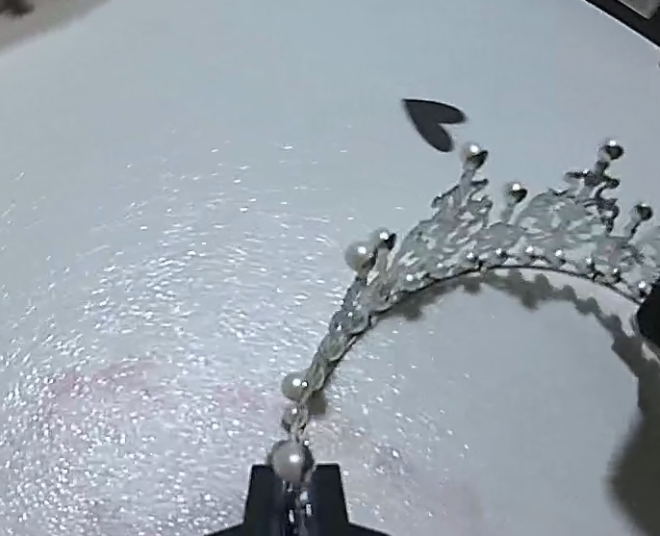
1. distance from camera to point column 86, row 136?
Point column 86, row 136 sits about 17 cm away.
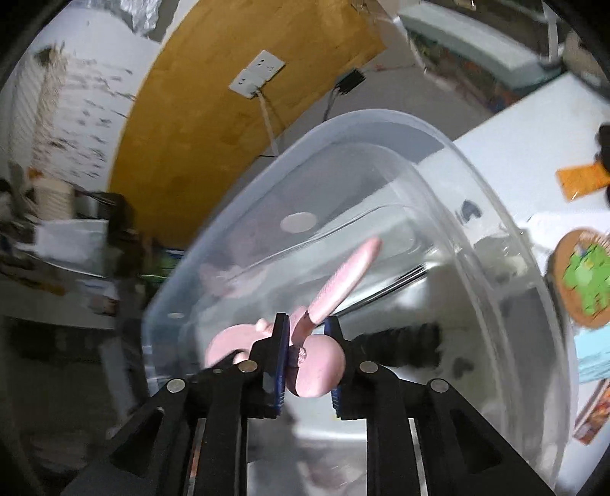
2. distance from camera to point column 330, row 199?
Point column 330, row 199 sits about 12 cm away.
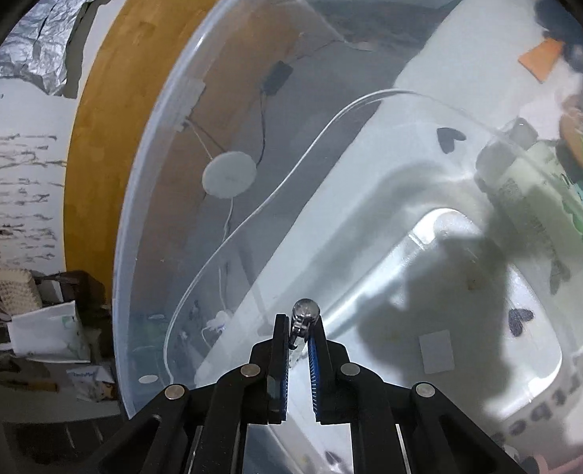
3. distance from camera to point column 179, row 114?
Point column 179, row 114 sits about 7 cm away.
